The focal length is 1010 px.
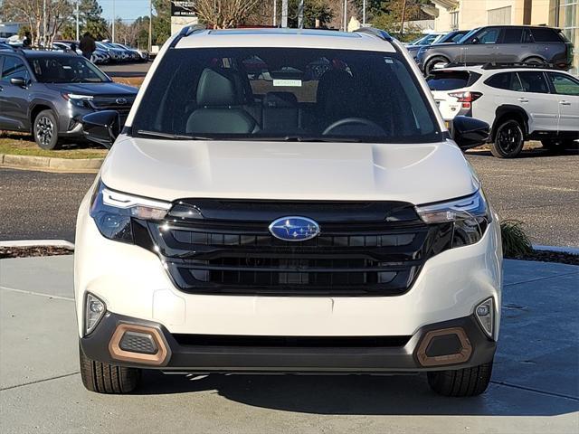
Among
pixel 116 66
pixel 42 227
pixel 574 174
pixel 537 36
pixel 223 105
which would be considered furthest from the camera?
pixel 116 66

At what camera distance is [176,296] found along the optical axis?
4.16 meters

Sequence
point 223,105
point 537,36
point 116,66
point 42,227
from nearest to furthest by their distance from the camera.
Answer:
point 223,105 → point 42,227 → point 537,36 → point 116,66

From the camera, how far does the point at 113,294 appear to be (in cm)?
425

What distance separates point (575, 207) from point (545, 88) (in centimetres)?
712

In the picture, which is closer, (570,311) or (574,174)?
(570,311)

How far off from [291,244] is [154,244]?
574 mm

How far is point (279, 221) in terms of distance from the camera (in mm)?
4184

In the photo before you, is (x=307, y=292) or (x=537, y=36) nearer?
(x=307, y=292)

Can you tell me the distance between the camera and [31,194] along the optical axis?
12.7m

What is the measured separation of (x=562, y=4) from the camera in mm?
41219

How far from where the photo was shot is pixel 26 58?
17984mm

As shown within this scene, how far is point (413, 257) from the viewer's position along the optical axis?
423cm

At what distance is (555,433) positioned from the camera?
461cm

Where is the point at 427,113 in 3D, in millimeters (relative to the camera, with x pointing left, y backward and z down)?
(-757, -5559, -568)

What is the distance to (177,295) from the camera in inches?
164

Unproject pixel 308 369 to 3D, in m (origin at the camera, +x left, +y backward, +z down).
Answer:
(-0.08, -4.20, 0.63)

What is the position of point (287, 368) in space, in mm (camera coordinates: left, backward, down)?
(9, -4195, 627)

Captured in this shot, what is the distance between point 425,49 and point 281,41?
23346 millimetres

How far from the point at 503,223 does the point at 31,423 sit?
17.5ft

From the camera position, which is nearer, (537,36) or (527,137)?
(527,137)

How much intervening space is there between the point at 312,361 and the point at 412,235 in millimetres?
671

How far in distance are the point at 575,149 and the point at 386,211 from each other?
17.3 metres
